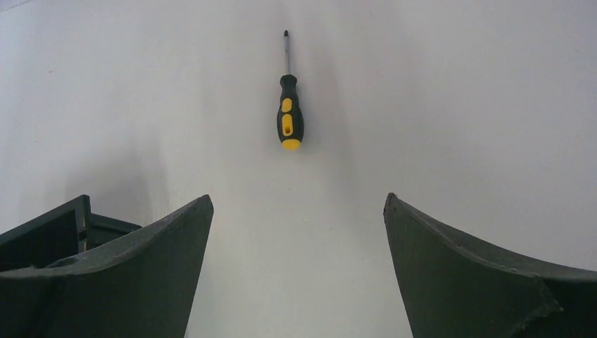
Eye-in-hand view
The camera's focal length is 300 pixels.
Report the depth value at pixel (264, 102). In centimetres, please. Roughly 31.3 centimetres.
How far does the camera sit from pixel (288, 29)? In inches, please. Approximately 13.4 inches.
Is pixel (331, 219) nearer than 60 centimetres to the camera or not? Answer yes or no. yes
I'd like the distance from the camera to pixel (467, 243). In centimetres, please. Depth: 9.0 centimetres.
